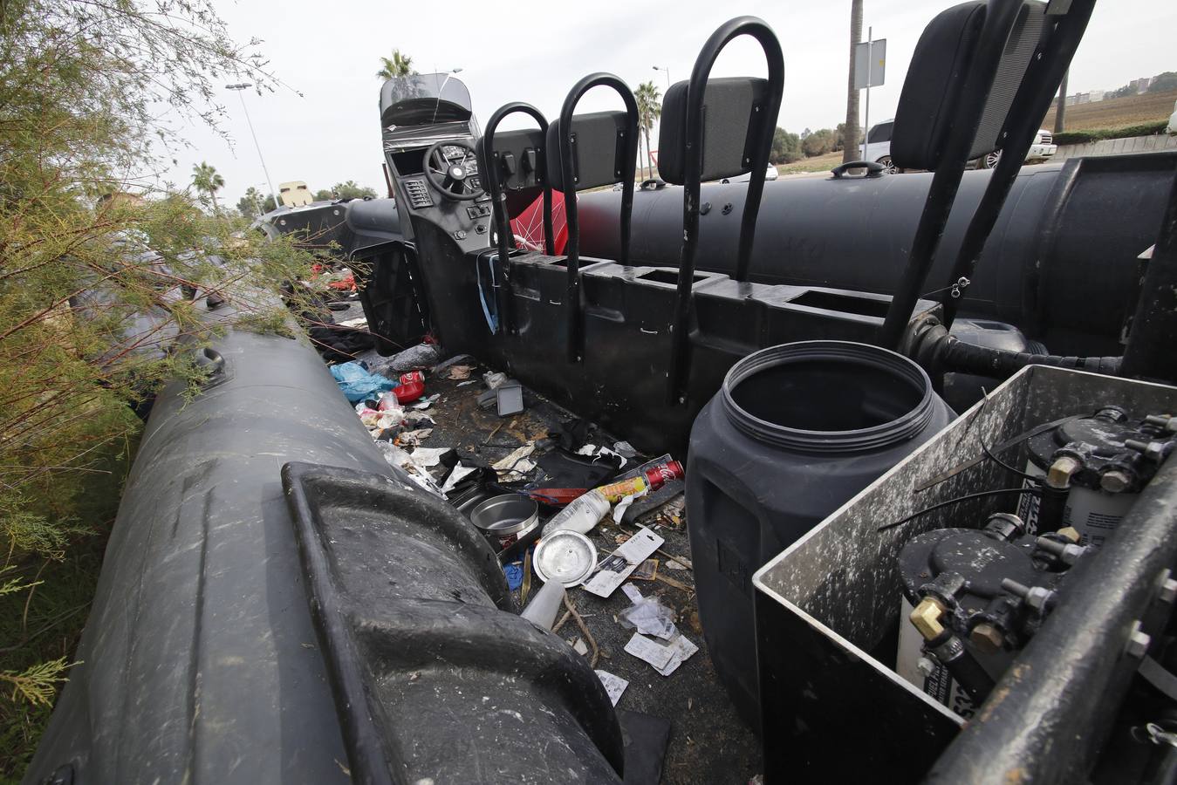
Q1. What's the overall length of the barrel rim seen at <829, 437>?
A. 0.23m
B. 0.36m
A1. B

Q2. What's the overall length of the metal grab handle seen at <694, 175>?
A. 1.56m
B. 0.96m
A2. B

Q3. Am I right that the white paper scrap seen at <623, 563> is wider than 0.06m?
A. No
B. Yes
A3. B

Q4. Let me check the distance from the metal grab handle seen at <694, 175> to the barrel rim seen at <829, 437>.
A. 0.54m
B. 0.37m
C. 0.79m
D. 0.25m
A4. C

